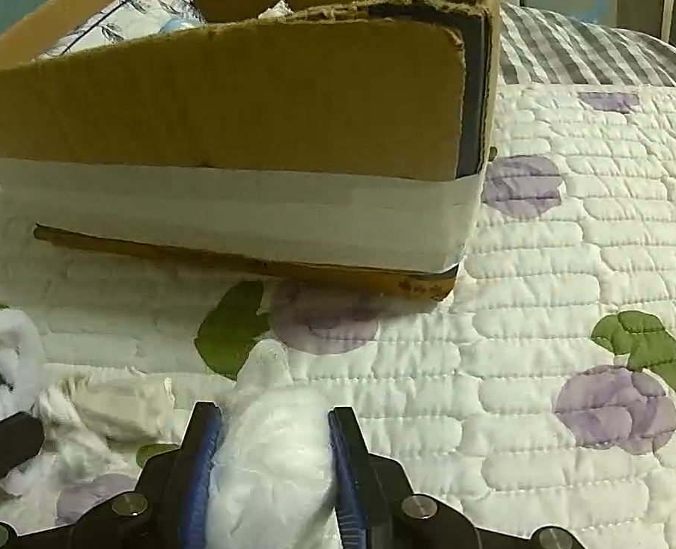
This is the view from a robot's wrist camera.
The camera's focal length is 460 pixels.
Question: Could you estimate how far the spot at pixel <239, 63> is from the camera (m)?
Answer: The spot at pixel <239, 63> is at a depth of 0.104 m.

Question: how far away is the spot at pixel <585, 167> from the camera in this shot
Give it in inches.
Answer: The range from the camera to the spot at pixel <585, 167> is 8.3 in.

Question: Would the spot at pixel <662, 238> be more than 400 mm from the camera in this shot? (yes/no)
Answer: no

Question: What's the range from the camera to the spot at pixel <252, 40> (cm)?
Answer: Measured from the camera, the spot at pixel <252, 40> is 9.8 cm away.

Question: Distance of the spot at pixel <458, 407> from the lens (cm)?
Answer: The spot at pixel <458, 407> is at a depth of 14.9 cm.

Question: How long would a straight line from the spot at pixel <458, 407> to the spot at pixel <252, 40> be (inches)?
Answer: The vector from the spot at pixel <458, 407> to the spot at pixel <252, 40> has a length of 5.0 in.

